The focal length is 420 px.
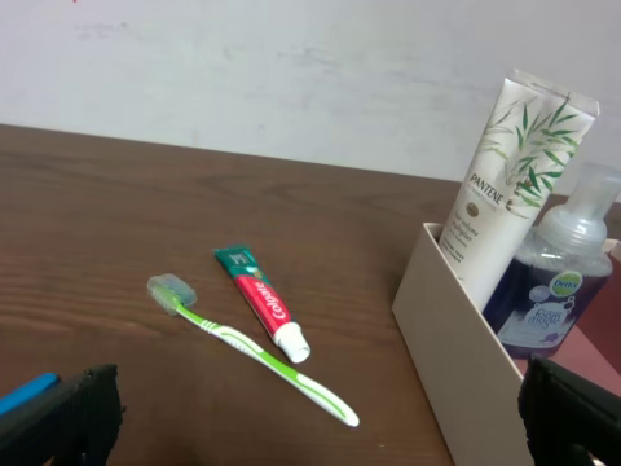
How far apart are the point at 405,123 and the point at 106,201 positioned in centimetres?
40.2

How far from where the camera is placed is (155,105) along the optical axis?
1.819 feet

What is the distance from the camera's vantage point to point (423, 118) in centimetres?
59.5

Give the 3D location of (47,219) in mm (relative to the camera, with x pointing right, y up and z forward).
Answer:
(-250, 13, 397)

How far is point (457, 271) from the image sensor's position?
0.288 meters

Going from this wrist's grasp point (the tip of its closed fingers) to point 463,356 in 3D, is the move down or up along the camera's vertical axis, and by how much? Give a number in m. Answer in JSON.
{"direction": "down", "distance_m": 0.041}

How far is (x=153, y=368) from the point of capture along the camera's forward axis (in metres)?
0.282

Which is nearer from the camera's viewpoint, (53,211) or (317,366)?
(317,366)

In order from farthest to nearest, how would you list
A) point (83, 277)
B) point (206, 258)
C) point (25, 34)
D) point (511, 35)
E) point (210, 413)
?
point (511, 35) > point (25, 34) > point (206, 258) > point (83, 277) > point (210, 413)

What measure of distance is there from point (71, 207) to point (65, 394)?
15.71 inches

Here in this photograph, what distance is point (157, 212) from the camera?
0.441m

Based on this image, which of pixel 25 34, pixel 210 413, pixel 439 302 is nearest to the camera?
pixel 210 413

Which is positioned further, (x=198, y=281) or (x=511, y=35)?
(x=511, y=35)

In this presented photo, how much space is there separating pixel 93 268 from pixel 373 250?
270mm

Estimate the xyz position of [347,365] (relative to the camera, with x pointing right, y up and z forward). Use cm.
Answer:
(2.8, -9.9, 31.4)

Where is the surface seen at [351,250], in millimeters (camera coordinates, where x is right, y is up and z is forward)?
(43, -19, 446)

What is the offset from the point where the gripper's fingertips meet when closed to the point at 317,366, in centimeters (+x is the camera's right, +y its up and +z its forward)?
(0.6, -6.4, 21.3)

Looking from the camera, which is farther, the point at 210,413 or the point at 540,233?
the point at 540,233

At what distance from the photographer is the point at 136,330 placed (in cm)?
30.6

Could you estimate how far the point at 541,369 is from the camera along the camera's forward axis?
0.287 ft

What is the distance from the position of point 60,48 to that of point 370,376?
52.1 cm

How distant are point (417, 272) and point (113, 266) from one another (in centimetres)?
25.4

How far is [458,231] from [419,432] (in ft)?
0.450

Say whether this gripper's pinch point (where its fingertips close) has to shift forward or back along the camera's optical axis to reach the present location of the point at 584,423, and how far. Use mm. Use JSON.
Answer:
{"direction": "back", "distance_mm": 22}

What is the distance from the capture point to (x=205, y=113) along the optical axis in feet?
1.857

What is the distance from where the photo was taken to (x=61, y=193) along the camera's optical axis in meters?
0.439

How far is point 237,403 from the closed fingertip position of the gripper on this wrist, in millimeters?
197
